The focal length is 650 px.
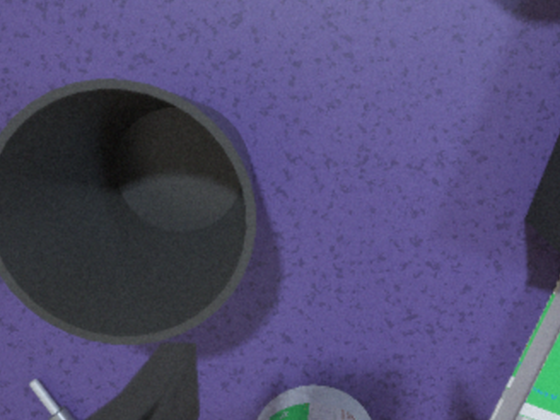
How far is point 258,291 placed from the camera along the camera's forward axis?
0.295m

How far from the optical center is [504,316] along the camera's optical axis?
28.8cm

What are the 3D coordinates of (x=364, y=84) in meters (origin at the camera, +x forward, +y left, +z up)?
(0.268, -0.036, 0.053)

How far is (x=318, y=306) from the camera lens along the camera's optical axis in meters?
0.295

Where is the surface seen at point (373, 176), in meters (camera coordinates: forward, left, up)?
(0.277, -0.041, 0.015)

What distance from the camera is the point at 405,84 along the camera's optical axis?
0.873ft

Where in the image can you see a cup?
(118, 210)

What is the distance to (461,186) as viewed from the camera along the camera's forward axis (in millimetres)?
275

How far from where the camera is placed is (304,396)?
0.970 feet

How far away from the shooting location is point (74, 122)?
23.1cm

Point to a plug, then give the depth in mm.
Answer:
[57, 415], 310 mm

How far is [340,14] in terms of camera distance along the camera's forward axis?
262 mm
